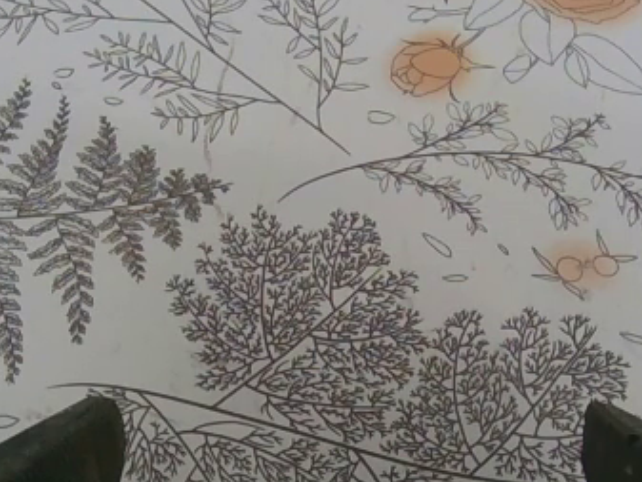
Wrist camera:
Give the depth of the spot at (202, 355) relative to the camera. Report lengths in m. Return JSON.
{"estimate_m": 0.18}
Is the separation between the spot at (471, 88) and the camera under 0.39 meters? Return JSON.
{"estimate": true}
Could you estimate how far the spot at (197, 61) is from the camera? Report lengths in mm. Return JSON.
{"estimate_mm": 212}
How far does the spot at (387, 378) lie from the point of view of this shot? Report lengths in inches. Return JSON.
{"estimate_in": 7}
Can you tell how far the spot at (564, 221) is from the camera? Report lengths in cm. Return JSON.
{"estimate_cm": 19}
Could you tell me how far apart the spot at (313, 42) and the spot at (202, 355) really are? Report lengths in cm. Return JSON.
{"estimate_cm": 9}
